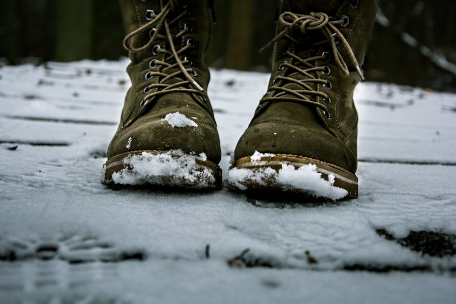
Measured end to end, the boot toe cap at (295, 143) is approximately ten centimetres.
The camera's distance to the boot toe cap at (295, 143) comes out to forty-three centimetres.
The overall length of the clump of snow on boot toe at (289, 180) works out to nine centimetres.
